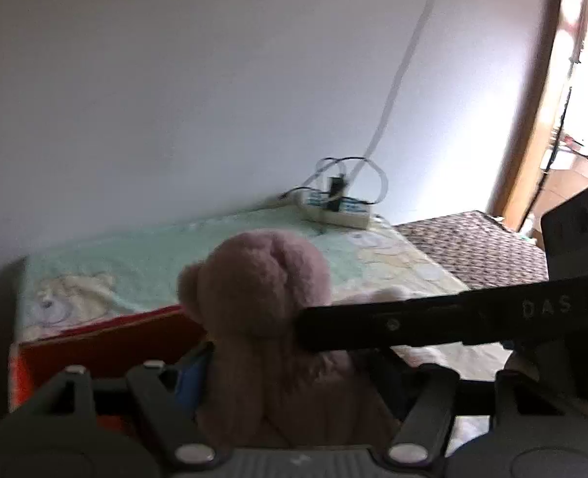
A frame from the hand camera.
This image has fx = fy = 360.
Find the depth of pixel (187,169).
Answer: 666 mm
The brown mat at pixel (477,248) or the green patterned cover at pixel (155,257), which one's closer?
Answer: the green patterned cover
Say the depth of pixel (205,241).
Answer: 672 mm
Depth of pixel (475,178) from the viewer?
Answer: 1219 mm
